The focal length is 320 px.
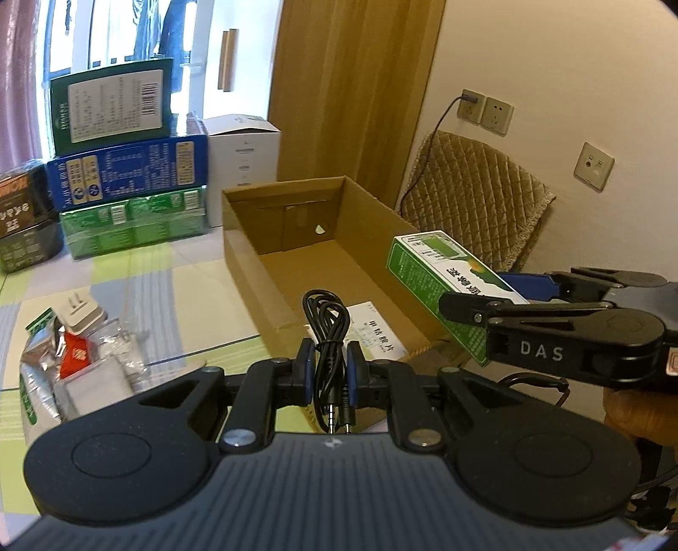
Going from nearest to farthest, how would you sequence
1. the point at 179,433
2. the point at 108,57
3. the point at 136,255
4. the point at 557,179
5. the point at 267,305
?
the point at 179,433, the point at 267,305, the point at 136,255, the point at 557,179, the point at 108,57

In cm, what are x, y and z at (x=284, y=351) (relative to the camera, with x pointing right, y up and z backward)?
(-4.9, -8.0, -30.6)

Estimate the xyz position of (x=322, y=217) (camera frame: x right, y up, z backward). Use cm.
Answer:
(-1.9, 9.2, -53.7)

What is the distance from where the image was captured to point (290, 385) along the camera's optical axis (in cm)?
9.5

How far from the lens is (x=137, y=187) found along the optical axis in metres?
0.426

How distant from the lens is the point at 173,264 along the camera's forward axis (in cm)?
46.7

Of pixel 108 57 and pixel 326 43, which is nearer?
pixel 326 43

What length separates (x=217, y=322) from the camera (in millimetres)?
397

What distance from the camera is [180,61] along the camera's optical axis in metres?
1.433

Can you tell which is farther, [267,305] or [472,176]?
[472,176]

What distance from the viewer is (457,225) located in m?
0.801

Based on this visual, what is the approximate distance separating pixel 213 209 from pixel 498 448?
567mm

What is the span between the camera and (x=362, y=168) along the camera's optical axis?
2.974ft

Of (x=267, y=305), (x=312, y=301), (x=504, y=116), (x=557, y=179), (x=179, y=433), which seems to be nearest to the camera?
(x=179, y=433)

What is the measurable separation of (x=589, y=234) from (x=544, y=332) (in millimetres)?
683

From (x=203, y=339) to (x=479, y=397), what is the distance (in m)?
0.362

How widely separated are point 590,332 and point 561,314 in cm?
2.6

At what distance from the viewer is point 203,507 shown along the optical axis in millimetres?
39

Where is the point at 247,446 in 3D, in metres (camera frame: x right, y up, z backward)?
(-0.018, -0.036, -0.056)

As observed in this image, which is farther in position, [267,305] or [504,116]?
[504,116]

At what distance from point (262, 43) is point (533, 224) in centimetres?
76.3

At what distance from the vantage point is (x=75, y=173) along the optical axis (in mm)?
350

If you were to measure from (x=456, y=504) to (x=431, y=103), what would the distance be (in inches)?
39.74
